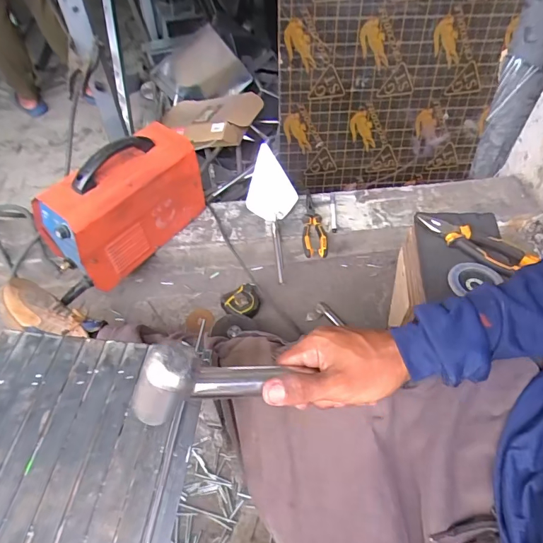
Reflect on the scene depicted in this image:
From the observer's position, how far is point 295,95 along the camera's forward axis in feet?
3.153

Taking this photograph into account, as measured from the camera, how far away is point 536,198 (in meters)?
1.007

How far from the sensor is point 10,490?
377 mm

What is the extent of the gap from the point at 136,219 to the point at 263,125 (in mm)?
971

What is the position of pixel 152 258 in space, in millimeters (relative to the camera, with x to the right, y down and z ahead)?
(-281, -31, 951)

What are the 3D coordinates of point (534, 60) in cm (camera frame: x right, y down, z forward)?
(65.4, -52.4, 100.1)

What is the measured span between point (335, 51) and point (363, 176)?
0.335 m

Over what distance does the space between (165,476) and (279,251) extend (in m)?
0.636

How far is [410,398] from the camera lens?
419 mm

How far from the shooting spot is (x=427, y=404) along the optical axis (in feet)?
1.334

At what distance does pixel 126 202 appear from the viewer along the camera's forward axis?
774mm

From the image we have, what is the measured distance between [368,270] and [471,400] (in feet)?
2.100

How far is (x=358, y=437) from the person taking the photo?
1.333ft

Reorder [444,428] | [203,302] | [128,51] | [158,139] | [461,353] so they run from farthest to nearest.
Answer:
[128,51] > [203,302] > [158,139] > [444,428] > [461,353]

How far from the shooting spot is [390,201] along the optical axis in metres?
1.040

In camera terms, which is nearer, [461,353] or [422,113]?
[461,353]

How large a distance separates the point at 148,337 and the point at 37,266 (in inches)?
14.85

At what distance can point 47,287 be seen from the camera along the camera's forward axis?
976mm

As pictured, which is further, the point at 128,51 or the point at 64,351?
the point at 128,51

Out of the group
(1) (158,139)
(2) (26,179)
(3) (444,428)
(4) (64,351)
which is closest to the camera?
(3) (444,428)

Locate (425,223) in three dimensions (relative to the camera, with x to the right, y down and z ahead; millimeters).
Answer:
(264, -83, 692)

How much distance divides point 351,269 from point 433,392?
2.056ft
